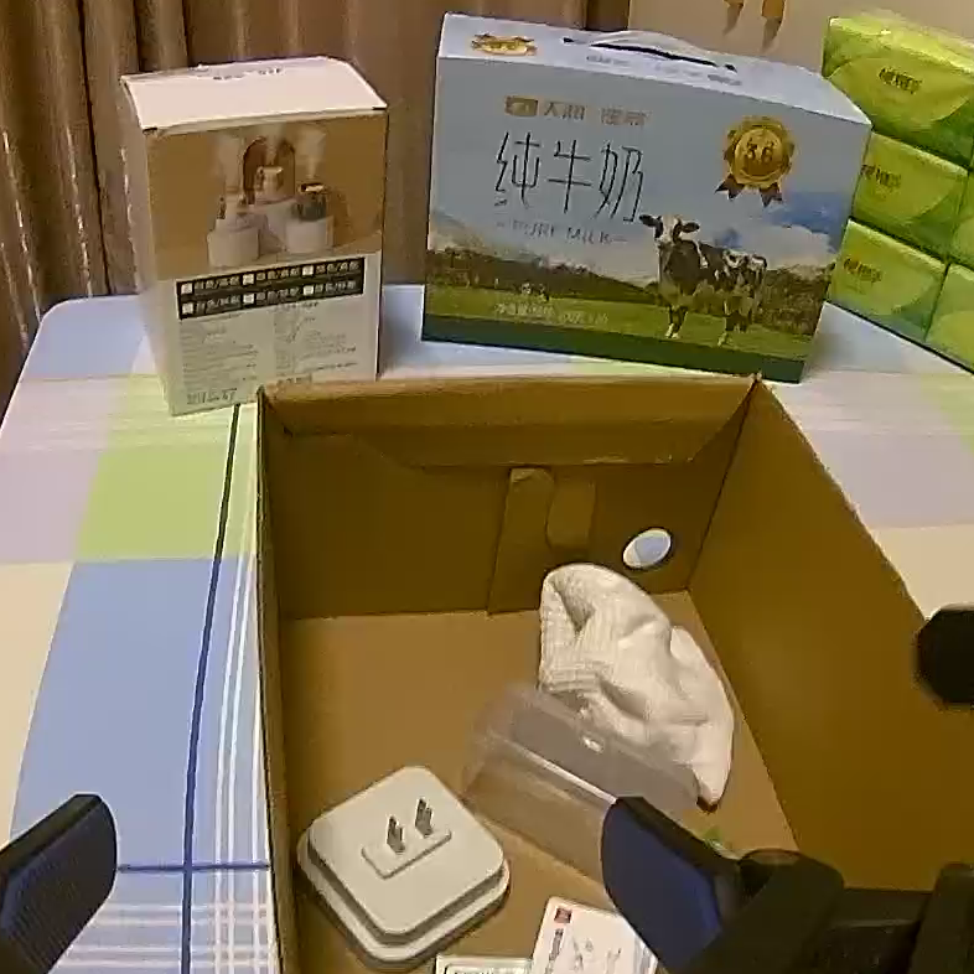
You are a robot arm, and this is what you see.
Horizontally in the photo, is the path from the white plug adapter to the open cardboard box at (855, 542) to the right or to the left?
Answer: Right.
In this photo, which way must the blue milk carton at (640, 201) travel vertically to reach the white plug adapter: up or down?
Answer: Down.
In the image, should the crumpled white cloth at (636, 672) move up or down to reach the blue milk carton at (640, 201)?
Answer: Up.
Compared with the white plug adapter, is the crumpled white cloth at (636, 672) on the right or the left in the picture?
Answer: Right.
